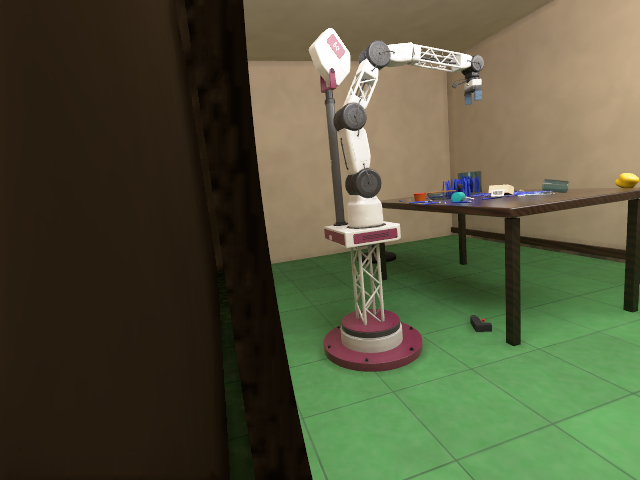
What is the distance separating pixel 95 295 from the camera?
8.36 inches

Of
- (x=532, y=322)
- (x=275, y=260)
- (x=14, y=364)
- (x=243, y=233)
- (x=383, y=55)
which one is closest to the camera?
(x=243, y=233)

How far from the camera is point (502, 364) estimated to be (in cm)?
166.4

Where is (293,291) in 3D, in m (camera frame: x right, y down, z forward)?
(-0.243, 0.473, 3.160)

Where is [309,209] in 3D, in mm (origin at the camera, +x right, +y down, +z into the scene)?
(-137, -397, 4482)

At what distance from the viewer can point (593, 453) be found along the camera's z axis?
111.4cm

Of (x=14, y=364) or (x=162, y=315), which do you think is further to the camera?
(x=162, y=315)

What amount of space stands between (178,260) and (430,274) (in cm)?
294.7

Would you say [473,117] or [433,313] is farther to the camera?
[473,117]

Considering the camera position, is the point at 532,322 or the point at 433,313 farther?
the point at 433,313

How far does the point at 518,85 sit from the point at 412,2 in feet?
5.201

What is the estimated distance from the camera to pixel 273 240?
14.411ft

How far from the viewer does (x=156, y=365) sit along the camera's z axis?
34.4 cm

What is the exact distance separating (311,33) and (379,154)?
1.757 m

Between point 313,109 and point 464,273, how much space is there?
267.5 centimetres

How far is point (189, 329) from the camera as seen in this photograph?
0.651m

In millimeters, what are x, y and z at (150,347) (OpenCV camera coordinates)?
(-163, 103, 331)

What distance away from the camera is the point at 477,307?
237.7 cm

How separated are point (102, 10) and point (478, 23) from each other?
433.3 cm

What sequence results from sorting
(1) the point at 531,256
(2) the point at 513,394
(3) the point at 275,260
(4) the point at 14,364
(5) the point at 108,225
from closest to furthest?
(4) the point at 14,364, (5) the point at 108,225, (2) the point at 513,394, (1) the point at 531,256, (3) the point at 275,260

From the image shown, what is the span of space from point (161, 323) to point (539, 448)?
1.334 m

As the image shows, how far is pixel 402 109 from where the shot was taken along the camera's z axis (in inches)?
184.83

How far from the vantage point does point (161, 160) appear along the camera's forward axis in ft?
1.991
